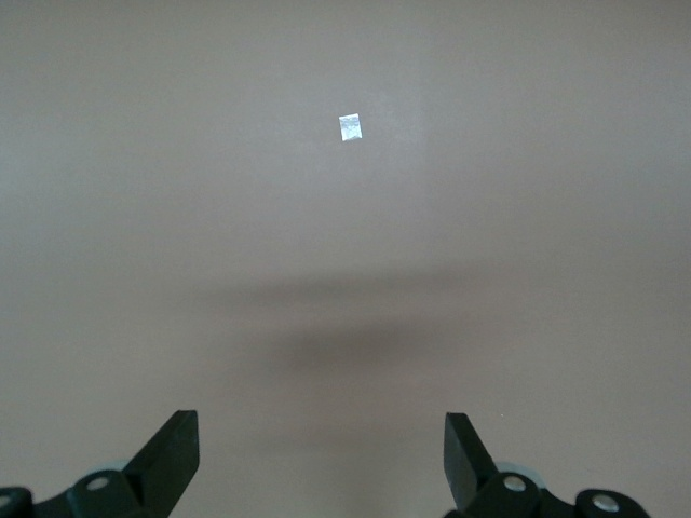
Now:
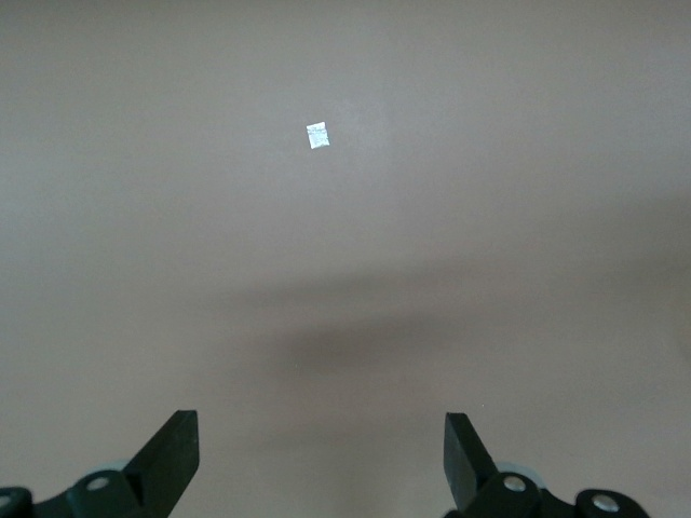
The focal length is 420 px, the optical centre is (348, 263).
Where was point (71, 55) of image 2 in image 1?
[101, 30]
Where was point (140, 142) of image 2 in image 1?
[166, 124]
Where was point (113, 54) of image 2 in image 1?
[144, 31]
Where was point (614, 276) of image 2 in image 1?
[646, 290]
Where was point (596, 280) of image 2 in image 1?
[627, 292]
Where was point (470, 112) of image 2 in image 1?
[508, 112]
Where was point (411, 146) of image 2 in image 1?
[446, 143]
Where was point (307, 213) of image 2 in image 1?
[334, 206]
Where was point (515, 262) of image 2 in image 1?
[545, 270]
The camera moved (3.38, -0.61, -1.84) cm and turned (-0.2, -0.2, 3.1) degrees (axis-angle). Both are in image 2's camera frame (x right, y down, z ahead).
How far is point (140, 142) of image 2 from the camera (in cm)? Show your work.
In image 1: (166, 124)
Lens distortion: small
With the camera's turn undone = (166, 124) rotated by (0.2, 0.2, -3.1) degrees = (160, 133)
Parallax in x = 160 - 140 = 20 px
Pixels from centre = 160 - 348 = -188 px
Depth = (focal length · move right - pixels from centre · move ahead) / parallax = (420 · 3.38 - (-188) · (-1.84)) / 20 = (1419.6 - 345.92) / 20 = 1073.68 / 20 = 53.7 cm
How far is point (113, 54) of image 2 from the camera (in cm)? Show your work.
In image 1: (144, 31)
Lens distortion: small
With the camera's turn undone = (144, 31) rotated by (0.2, 0.2, -3.1) degrees = (133, 41)
Parallax in x = 133 - 113 = 20 px
Pixels from centre = 133 - 348 = -215 px
Depth = (focal length · move right - pixels from centre · move ahead) / parallax = (420 · 3.38 - (-215) · (-1.84)) / 20 = (1419.6 - 395.6) / 20 = 1024 / 20 = 51.2 cm
